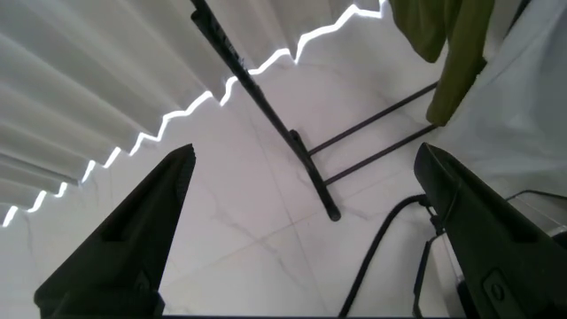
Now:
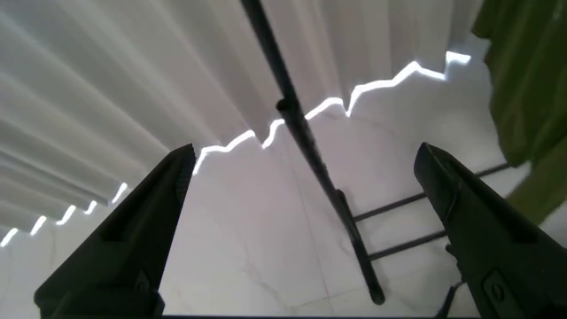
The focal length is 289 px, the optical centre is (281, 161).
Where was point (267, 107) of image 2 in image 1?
[220, 67]
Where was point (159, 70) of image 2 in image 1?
[102, 34]
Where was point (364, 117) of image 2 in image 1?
[311, 62]
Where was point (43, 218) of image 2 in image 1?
[14, 208]
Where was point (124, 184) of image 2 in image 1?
[92, 162]
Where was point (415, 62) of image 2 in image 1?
[353, 5]
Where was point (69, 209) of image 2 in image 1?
[40, 195]
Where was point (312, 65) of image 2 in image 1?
[254, 16]
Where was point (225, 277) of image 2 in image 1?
[199, 225]
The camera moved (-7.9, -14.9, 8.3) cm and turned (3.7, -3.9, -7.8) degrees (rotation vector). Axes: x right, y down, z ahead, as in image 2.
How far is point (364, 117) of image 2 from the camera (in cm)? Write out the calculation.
Same point in image 1: (311, 62)
Lens distortion: small
Without the rotation = (311, 62) rotated by (-3.7, 3.9, 7.8) degrees = (342, 88)
Shift in y = 88 - 117 = -29 px
Pixels from centre = 88 - 161 = -73 px
Depth = (focal length · move down - pixels from centre · move ahead) / shift = (289 · (-14.9) - (-73) · 8.3) / (-29) = (-4306.1 - (-605.9)) / (-29) = -3700.2 / (-29) = 127.6 cm
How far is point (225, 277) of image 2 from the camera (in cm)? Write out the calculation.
Same point in image 1: (199, 225)
Lens distortion: small
Without the rotation = (199, 225) rotated by (-3.7, 3.9, 7.8) degrees = (210, 233)
Shift in y = 233 - 277 = -44 px
Pixels from centre = 233 - 161 = 72 px
Depth = (focal length · move down - pixels from centre · move ahead) / shift = (289 · (-14.9) - 72 · 8.3) / (-44) = (-4306.1 - 597.6) / (-44) = -4903.7 / (-44) = 111.4 cm
